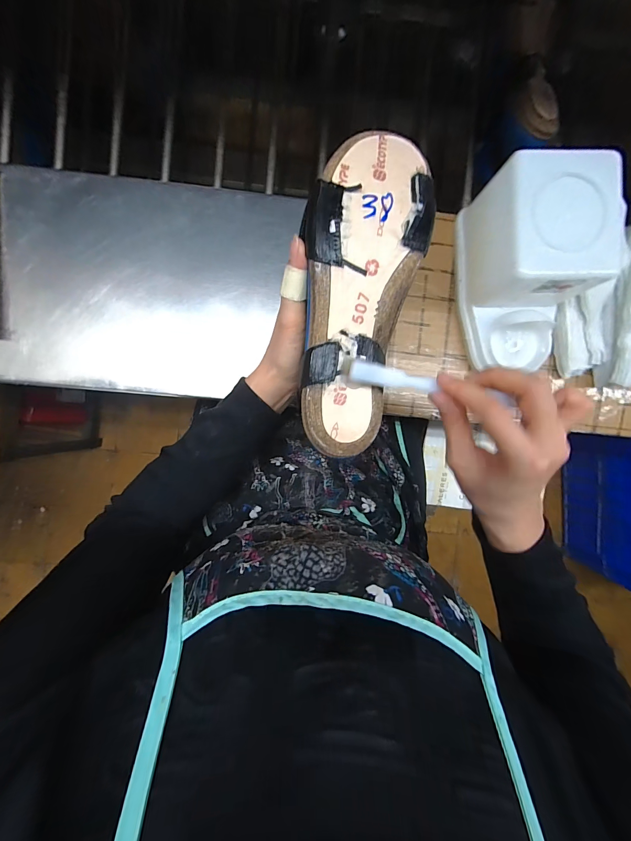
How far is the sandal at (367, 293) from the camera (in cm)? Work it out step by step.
Opposite edges: (395, 134), (311, 443)
Actual size ≈ 23.0 cm
Size in pixels = √((395 - 311)² + (443 - 134)²) = 320 px
Focal length ≈ 330 px
Depth = focal length · actual size / size in pixels = 330 · 23.0 / 320 = 23.7 cm
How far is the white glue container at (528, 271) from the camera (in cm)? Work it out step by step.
Opposite edges: (537, 148), (537, 370)
Actual size ≈ 22.2 cm
Size in pixels = 370 - 148 = 222 px
Depth = focal length · actual size / size in pixels = 330 · 22.2 / 222 = 33.0 cm
